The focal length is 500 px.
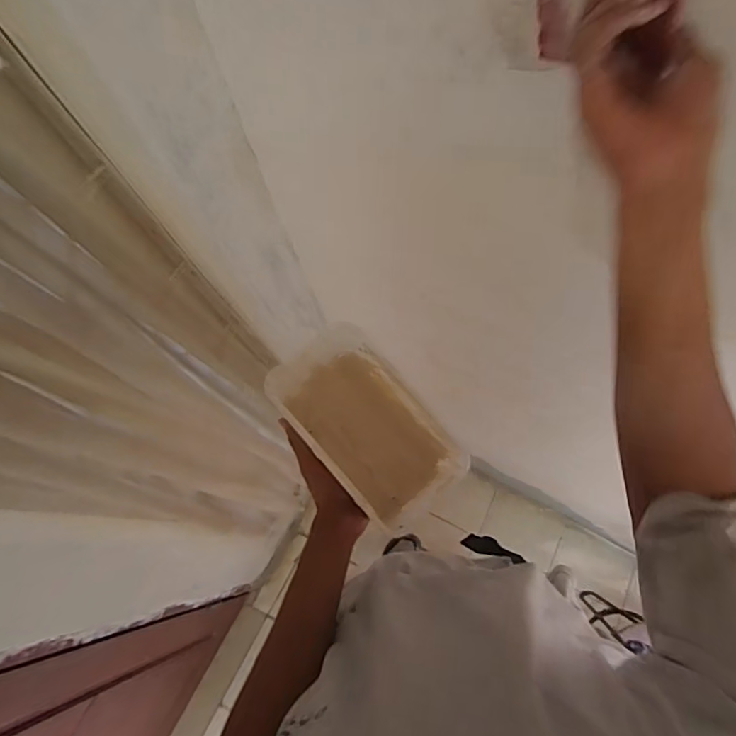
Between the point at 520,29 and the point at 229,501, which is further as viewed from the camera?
the point at 229,501

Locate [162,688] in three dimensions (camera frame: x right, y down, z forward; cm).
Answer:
(-55.7, 88.4, 159.3)

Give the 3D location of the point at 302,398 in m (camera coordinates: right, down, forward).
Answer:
(-0.074, 0.032, 0.641)

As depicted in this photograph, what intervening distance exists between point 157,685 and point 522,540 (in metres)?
1.22

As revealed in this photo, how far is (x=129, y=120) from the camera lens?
542 mm

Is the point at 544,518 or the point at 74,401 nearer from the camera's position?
the point at 74,401

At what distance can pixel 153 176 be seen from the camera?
2.020 feet

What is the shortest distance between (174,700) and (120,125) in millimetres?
1731

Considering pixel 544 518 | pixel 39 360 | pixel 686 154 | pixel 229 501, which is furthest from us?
pixel 544 518

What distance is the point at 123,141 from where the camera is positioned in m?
0.56

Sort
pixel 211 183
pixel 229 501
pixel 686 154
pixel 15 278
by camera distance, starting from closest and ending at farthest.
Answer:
pixel 686 154 < pixel 15 278 < pixel 211 183 < pixel 229 501

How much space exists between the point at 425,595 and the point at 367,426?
0.689 feet

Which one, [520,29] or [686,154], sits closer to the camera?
[686,154]

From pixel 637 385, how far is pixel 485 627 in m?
0.22

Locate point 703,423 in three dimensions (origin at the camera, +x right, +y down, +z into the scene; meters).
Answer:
(0.237, 0.037, 0.336)

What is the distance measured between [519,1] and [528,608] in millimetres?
473

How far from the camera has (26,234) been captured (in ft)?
1.63

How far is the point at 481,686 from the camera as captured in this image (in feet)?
1.04

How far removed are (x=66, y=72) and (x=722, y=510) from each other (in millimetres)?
647

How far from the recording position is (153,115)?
0.56 metres

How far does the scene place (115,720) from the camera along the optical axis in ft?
4.51

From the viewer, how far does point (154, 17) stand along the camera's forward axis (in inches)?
19.95

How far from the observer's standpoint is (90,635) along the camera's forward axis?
1056 mm
